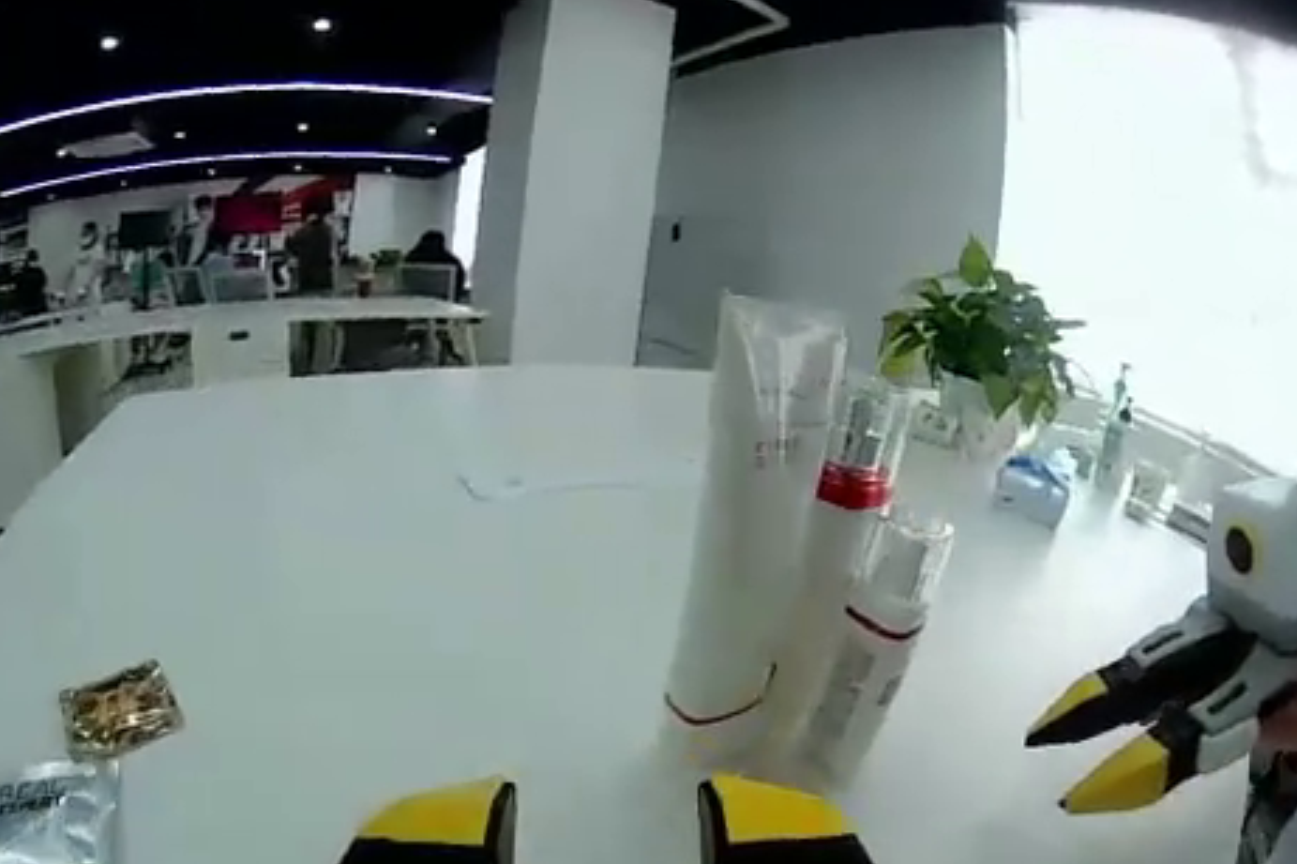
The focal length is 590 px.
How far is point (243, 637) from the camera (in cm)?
27.5
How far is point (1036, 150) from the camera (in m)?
1.58
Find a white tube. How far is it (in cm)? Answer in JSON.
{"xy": [780, 353], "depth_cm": 17.7}
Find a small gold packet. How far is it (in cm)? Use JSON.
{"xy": [116, 713], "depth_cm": 20.0}
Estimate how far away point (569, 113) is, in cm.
231.8
